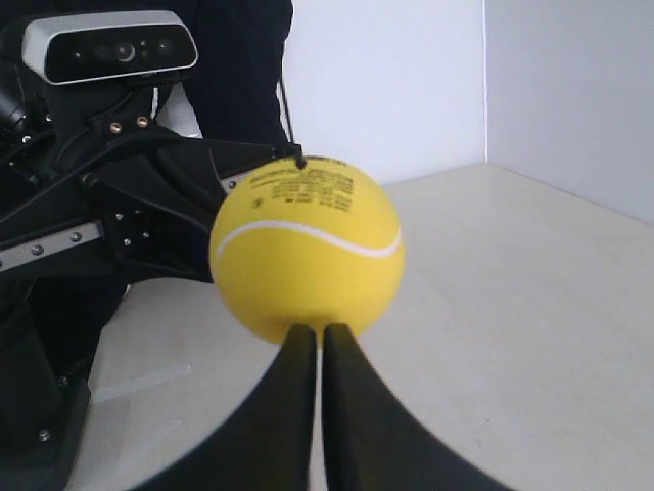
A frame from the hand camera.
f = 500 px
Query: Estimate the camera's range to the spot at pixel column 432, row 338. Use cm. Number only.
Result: 51.6
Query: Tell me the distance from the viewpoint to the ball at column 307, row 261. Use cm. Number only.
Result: 11.6
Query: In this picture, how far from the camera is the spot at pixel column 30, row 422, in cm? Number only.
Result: 41.9
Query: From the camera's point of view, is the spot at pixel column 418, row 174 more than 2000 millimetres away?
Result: No.
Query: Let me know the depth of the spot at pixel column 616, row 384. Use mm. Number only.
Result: 420
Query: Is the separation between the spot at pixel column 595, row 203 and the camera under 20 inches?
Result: No.
